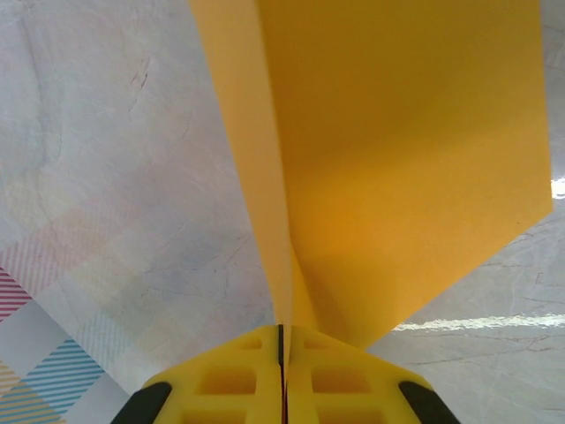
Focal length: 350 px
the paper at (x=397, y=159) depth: 10.9 cm
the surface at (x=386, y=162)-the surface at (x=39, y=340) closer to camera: The surface at (x=386, y=162)
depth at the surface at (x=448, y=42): 8.6 cm
